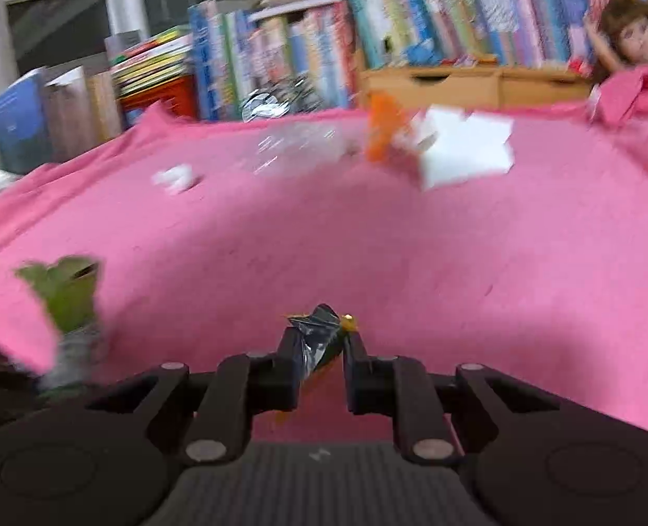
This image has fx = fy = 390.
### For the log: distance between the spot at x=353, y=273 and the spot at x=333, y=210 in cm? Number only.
10.2

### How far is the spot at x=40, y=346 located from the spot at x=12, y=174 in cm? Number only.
64.2

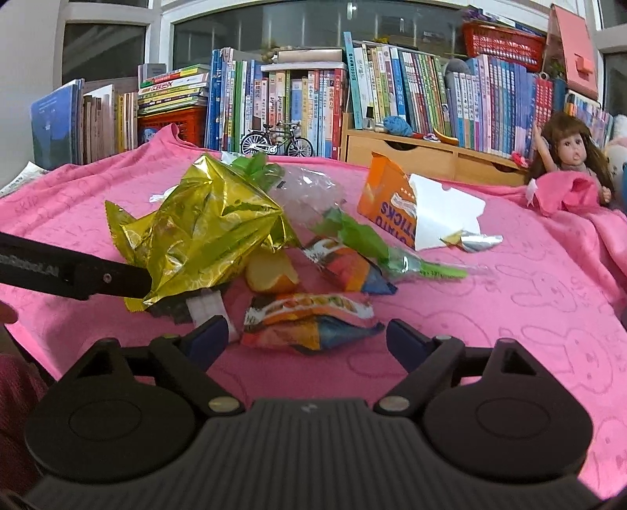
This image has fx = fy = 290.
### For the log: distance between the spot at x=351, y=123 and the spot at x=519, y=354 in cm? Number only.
64.4

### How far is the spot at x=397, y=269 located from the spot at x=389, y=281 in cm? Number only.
1.1

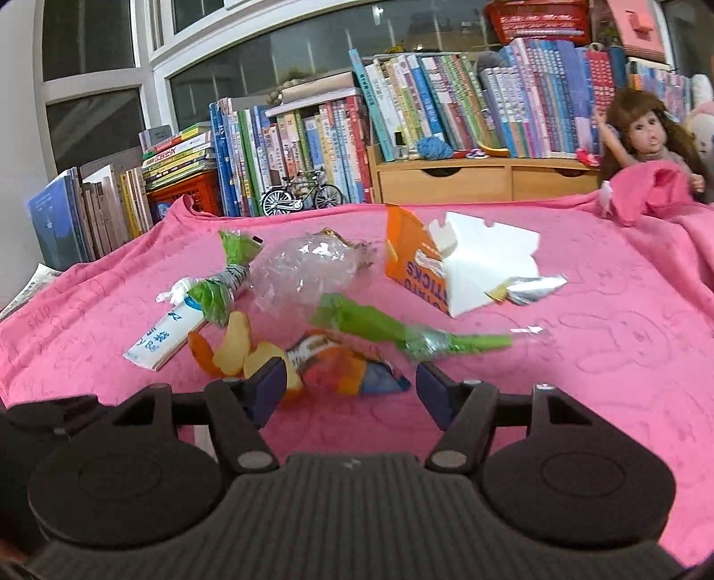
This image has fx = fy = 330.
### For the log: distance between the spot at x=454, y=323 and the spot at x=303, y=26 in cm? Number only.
92.3

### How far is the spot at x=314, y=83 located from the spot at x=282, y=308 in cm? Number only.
52.5

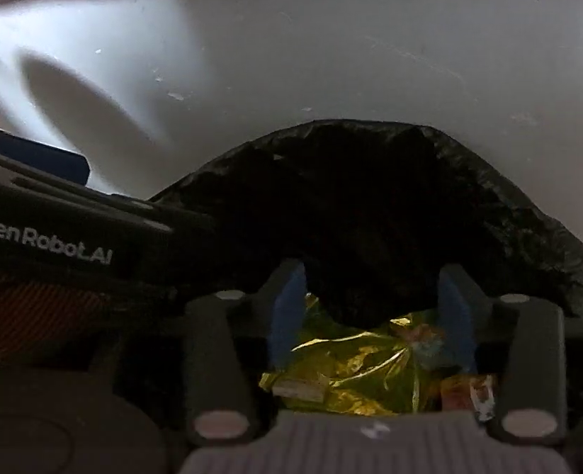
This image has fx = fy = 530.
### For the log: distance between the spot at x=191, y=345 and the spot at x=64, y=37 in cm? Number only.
38.2

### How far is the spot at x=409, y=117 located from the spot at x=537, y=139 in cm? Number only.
7.7

